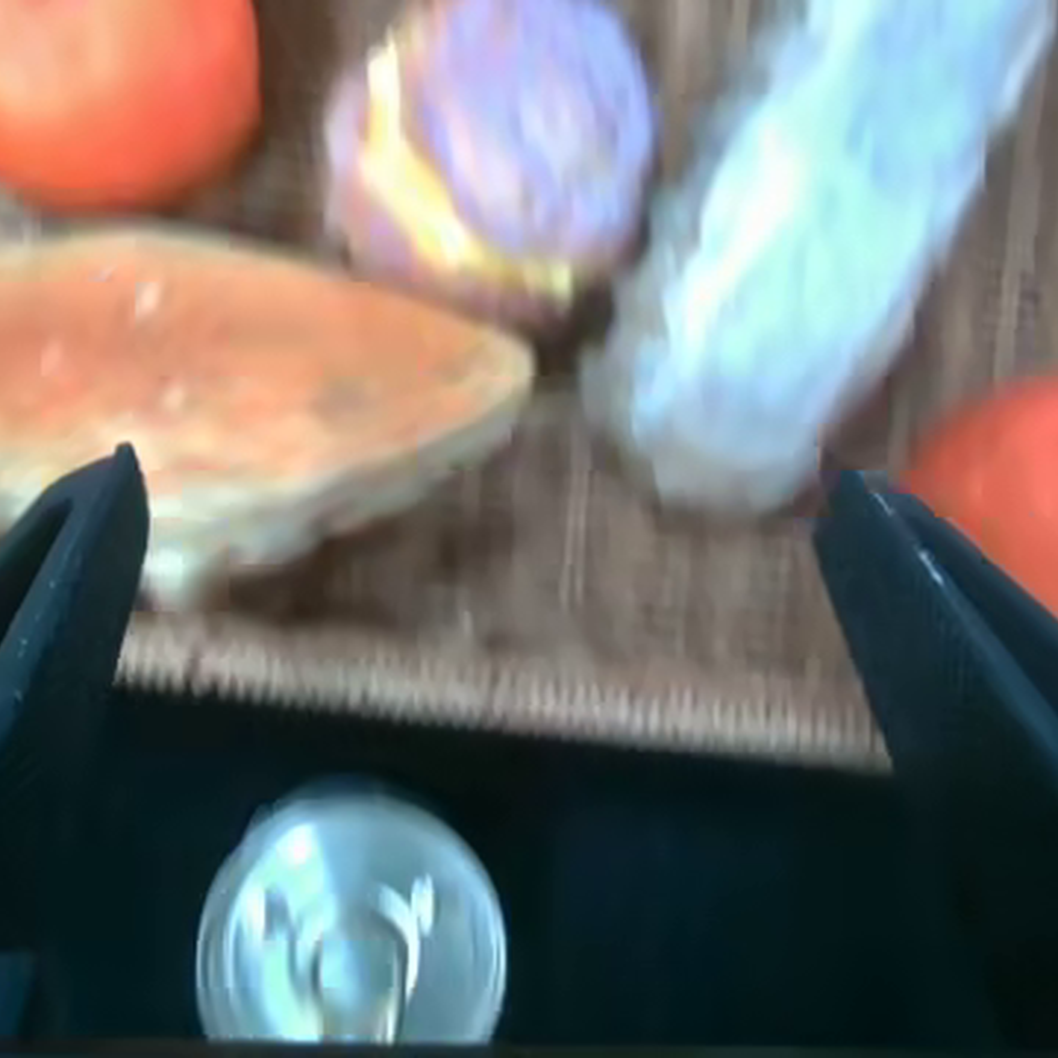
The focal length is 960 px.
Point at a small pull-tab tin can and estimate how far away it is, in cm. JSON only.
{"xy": [354, 938], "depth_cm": 20.4}
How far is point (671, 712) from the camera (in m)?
0.179
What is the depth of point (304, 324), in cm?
19.0
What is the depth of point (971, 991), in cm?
25.3
